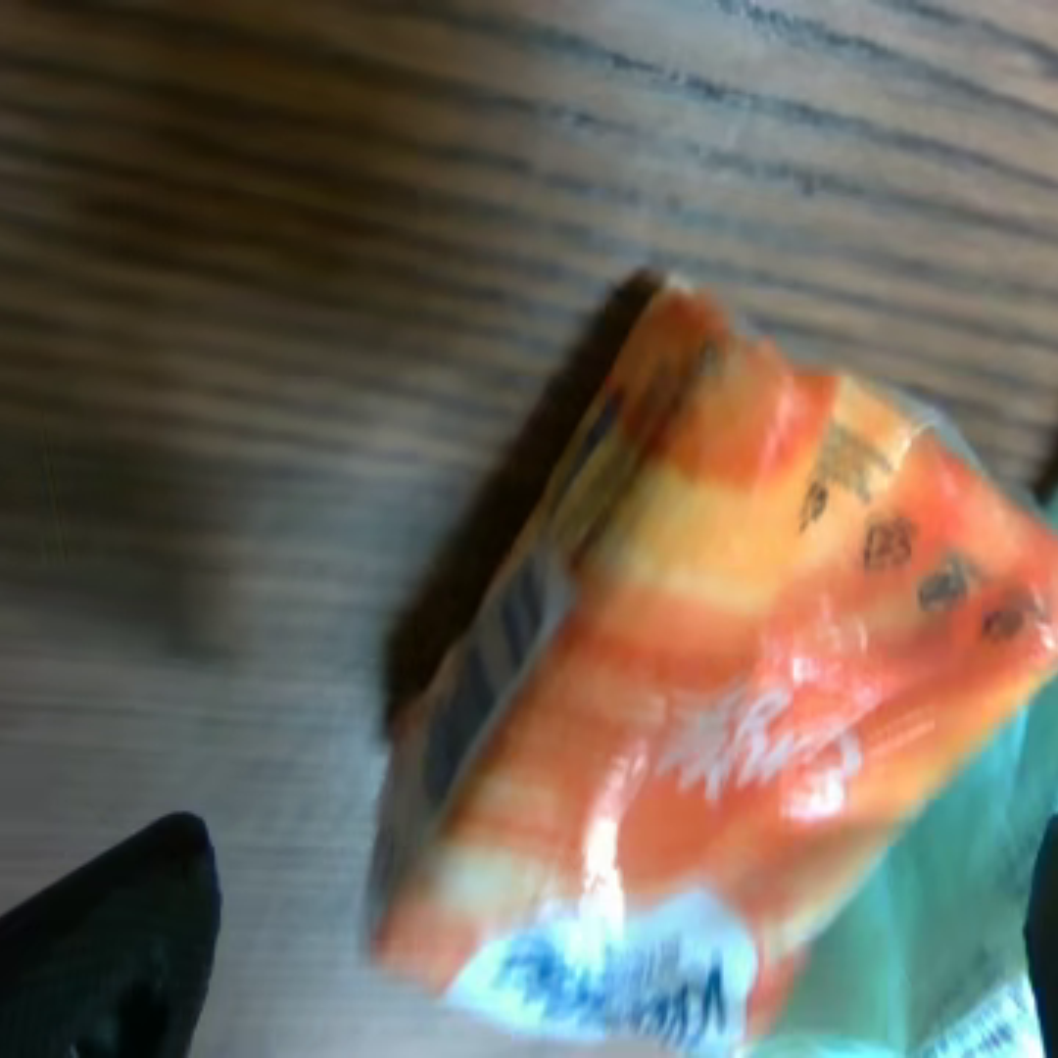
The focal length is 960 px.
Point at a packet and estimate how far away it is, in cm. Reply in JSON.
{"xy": [786, 606], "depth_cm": 8.1}
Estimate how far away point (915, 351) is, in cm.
10.9
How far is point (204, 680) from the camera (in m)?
0.11
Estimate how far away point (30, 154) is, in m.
0.09
